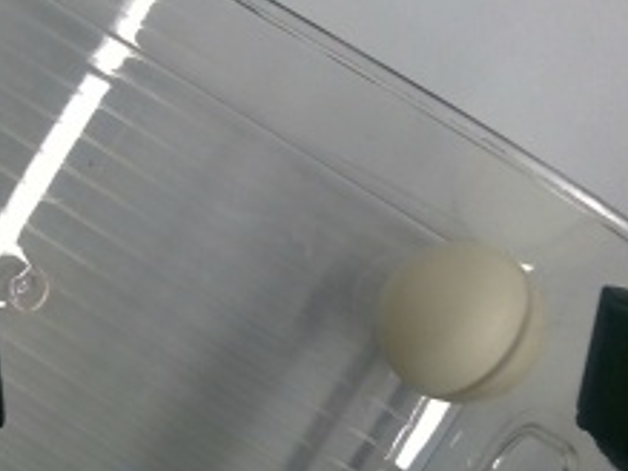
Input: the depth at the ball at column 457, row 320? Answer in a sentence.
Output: Its depth is about 139 mm.
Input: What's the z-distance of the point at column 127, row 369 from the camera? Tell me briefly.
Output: Roughly 173 mm.
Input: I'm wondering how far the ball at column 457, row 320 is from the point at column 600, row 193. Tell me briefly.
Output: Close to 77 mm.
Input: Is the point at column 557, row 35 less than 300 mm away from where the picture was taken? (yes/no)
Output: yes
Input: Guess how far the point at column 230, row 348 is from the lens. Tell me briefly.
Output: 176 mm, roughly.
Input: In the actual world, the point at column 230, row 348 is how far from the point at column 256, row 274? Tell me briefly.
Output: About 23 mm apart.
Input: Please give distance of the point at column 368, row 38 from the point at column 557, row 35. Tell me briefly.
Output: Estimated: 53 mm.
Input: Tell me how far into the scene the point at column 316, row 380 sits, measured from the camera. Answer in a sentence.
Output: Its depth is about 178 mm.
